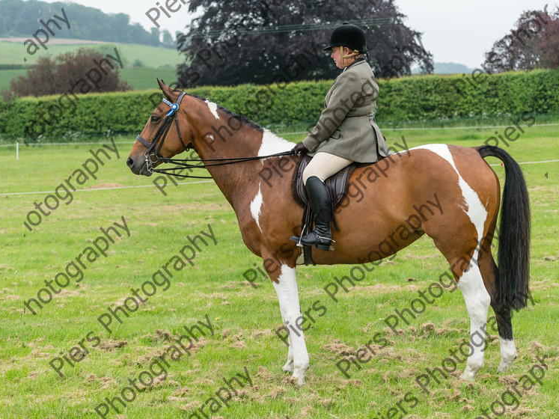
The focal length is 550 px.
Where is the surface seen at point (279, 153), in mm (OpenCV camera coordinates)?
(0, -544, 5297)

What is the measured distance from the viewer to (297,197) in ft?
16.4

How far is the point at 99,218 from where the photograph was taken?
42.2 feet

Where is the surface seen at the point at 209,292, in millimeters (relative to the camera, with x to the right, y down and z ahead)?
(-1008, 1196, 7895)

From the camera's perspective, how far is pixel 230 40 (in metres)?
34.6

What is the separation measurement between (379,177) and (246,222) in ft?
4.23

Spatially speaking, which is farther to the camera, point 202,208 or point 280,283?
point 202,208

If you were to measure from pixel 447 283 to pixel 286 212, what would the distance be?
11.4 feet

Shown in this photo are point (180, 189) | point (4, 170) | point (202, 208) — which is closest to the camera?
point (202, 208)

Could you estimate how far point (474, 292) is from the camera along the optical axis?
4.71m

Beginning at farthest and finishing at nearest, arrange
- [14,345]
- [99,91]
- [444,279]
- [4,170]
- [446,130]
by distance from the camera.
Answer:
[99,91], [446,130], [4,170], [444,279], [14,345]

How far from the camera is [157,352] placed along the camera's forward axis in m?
5.72

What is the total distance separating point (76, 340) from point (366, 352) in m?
3.25

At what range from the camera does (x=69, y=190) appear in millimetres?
16402

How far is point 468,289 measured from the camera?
4.73 metres

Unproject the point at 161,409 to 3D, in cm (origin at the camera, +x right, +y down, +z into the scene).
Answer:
(-97, 165, 454)

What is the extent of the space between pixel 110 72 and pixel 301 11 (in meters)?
17.5

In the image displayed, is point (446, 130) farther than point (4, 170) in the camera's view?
Yes

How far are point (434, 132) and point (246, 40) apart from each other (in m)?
13.8

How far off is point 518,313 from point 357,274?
2523 millimetres

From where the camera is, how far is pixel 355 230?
4914mm

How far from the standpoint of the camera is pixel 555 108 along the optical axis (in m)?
26.7

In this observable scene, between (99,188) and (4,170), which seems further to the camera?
(4,170)
